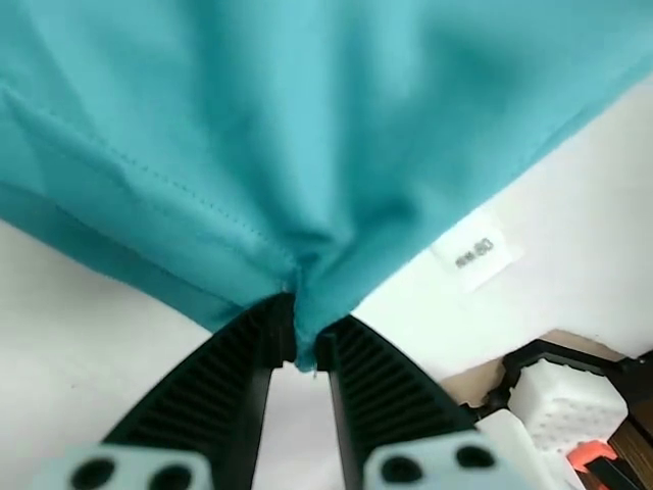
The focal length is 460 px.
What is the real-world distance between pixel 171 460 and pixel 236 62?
0.236 feet

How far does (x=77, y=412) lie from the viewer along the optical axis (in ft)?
0.51

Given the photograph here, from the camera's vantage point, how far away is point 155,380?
153 mm

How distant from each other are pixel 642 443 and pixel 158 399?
25.3 cm

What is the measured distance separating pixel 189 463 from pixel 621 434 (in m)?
0.24

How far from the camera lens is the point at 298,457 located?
21.2 cm

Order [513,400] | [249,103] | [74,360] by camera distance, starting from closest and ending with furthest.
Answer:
1. [249,103]
2. [74,360]
3. [513,400]

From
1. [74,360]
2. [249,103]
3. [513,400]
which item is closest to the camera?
[249,103]

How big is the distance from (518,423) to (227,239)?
0.15 m

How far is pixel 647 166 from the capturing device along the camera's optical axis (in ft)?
0.44

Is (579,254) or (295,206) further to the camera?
(579,254)

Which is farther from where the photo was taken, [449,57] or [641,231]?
[641,231]

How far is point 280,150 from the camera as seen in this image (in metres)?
0.10

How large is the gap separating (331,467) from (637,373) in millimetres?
148

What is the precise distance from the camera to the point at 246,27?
87mm

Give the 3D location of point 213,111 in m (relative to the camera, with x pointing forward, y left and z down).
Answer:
(0.098, 0.022, -0.027)

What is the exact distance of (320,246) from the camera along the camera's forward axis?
0.12 m

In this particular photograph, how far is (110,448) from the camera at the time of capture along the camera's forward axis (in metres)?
0.07

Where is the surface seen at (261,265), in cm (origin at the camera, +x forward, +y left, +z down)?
(12.3, 1.4, 0.7)

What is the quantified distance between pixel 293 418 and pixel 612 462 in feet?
0.51

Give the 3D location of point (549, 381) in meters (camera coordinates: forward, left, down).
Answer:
(0.184, -0.092, 0.056)

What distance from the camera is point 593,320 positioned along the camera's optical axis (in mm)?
183
